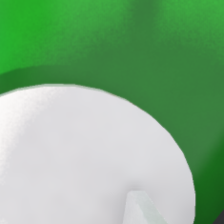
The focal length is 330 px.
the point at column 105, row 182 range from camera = 11cm
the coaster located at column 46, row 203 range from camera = 10cm
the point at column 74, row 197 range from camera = 11cm
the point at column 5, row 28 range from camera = 9cm
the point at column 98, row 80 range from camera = 10cm
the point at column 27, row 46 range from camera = 9cm
